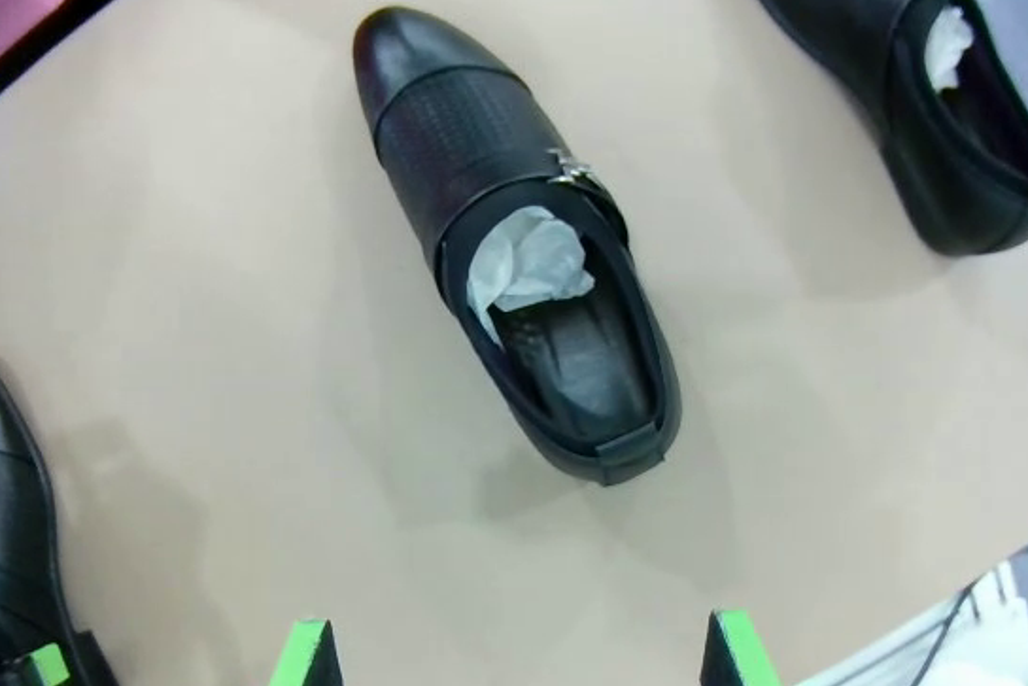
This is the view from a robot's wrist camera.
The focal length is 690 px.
the black dress shoe at (471,152) how wide
I need it in cm. No need to be exact. Leave out the unit. 8
How far away does the black dress shoe at (471,152) sit from the point where this was shot? I need it in cm. No need to be exact. Leave out the unit. 27
